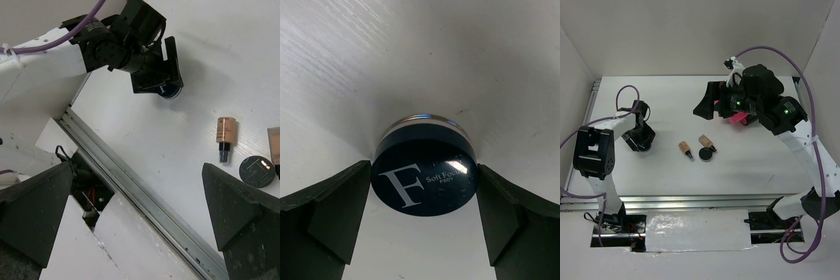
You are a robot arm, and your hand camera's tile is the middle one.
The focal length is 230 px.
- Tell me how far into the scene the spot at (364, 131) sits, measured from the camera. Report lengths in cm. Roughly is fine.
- 14 centimeters.
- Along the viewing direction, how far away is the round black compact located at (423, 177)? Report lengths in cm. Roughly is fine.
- Roughly 13 centimeters from the viewpoint.
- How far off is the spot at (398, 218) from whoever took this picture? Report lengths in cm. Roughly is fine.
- It's about 19 centimeters away.
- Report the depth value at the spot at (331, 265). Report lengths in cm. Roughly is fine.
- It's 9 centimeters away.
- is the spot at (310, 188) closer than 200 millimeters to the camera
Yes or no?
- yes
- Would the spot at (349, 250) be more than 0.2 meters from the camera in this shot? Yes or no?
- no
